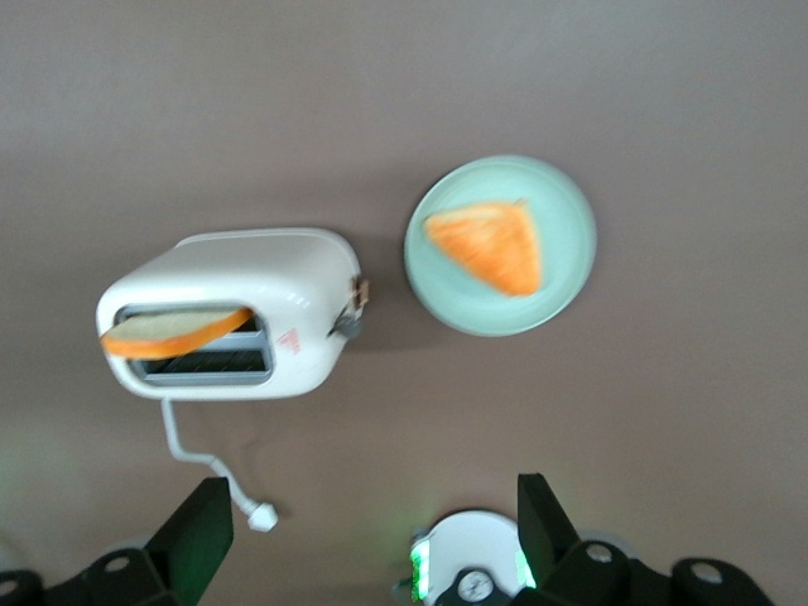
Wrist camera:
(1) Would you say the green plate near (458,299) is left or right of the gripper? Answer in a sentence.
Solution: With respect to the fingers, the green plate near (458,299) is located on the right.
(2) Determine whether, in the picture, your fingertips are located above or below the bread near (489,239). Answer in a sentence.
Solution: The fingertips appear below the bread near (489,239) in the picture.
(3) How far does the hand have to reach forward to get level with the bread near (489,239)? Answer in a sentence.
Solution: Projected onto the approach axis, the distance from the fingertips to the bread near (489,239) comes to 14.2 inches.
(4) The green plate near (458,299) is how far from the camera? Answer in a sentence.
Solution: The z-distance from the camera to the green plate near (458,299) is 22.5 inches.
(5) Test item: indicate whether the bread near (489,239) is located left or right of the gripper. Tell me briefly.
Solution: Measured against the claw, the bread near (489,239) lies right.
